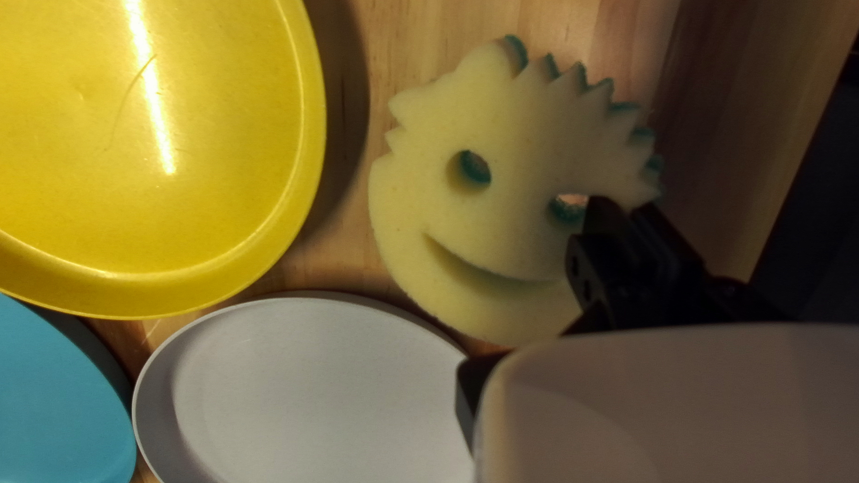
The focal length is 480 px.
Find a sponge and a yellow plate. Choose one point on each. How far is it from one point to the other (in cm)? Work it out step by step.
Sponge: pixel (514, 141), depth ≈ 14.6 cm
Yellow plate: pixel (162, 94), depth ≈ 23.2 cm
Difference in the image plane ≈ 16.1 cm
Depth difference = 23.2 − 14.6 = 8.6 cm
Distance = √(difference in the image plane² + depth difference²) = √(16.1² + 8.6²) = 18.3 cm
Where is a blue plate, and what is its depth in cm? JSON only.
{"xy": [67, 435], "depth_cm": 34.9}
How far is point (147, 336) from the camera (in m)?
0.308
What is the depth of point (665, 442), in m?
0.062
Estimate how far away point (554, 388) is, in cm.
7.1
